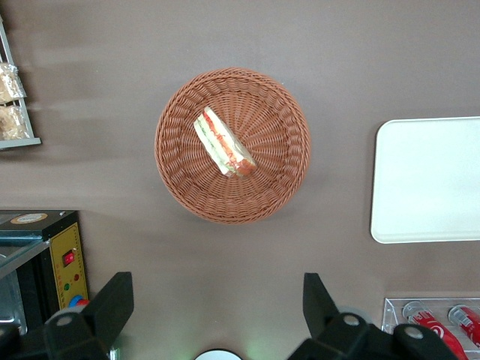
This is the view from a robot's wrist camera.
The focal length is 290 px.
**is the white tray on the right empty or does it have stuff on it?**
looks empty

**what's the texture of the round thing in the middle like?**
it has a woven wicker texture with rings running around it.

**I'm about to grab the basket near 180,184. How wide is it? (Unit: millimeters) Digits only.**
290

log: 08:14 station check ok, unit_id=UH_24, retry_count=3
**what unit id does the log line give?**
the log line gives the unit id as UH_24.

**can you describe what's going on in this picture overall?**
a grey surface is seen from above, with a sandwich in a round wicker basket near the middle. there's a white tray on the right, red cans in a clear container at the lower right, and a black and yellow appliance plus some packaged items on the left. black gripper parts poke in along the bottom edge.

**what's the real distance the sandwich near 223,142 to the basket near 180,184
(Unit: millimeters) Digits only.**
145

